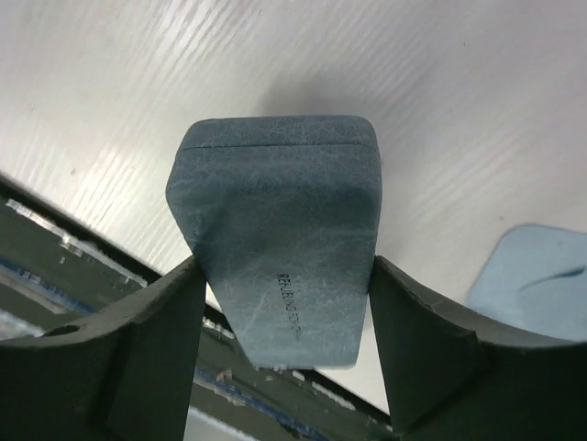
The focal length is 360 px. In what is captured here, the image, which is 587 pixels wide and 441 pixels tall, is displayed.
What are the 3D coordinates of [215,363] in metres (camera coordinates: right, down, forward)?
(-0.063, 0.114, 0.287)

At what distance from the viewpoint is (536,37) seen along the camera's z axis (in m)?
0.134

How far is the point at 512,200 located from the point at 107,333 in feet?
0.591

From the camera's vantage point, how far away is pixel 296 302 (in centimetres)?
15.1

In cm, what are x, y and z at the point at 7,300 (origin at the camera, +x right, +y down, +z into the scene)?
(-21.6, 6.0, 26.8)

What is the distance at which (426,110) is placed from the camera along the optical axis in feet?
0.508

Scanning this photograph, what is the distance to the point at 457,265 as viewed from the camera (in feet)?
0.658

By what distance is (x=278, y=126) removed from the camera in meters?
0.118

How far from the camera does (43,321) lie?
0.278 metres

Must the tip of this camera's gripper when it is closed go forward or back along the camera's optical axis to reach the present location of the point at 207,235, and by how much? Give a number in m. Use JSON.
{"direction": "back", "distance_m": 0.031}

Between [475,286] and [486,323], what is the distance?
0.469ft

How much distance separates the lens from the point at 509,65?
141mm

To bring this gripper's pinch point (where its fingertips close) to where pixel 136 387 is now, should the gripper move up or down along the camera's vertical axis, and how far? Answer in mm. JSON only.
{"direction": "down", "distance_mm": 19}

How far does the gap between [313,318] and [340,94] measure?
100 mm

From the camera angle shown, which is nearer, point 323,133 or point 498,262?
point 323,133

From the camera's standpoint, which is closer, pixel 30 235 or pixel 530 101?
pixel 530 101

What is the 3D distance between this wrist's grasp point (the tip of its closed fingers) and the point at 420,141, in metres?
0.081

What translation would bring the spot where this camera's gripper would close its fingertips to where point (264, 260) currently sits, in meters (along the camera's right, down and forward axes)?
(-0.008, -0.003, -0.022)

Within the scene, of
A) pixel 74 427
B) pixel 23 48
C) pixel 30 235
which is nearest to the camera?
pixel 74 427

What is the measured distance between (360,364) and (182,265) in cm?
18.6

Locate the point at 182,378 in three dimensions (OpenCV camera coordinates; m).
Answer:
(-0.034, 0.047, 0.108)

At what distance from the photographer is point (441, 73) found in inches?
5.73

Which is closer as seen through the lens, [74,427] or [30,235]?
[74,427]

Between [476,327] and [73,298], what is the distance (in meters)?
0.271

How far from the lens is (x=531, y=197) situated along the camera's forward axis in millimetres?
171

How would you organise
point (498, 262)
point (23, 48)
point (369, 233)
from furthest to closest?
point (498, 262)
point (23, 48)
point (369, 233)

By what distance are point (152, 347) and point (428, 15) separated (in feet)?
0.481
